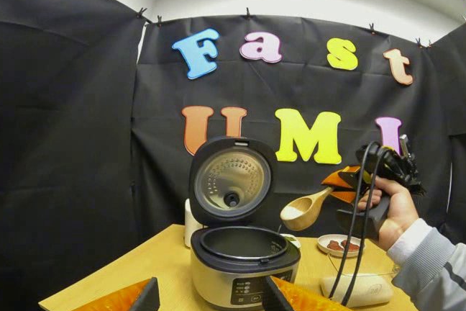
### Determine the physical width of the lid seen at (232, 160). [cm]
19.9

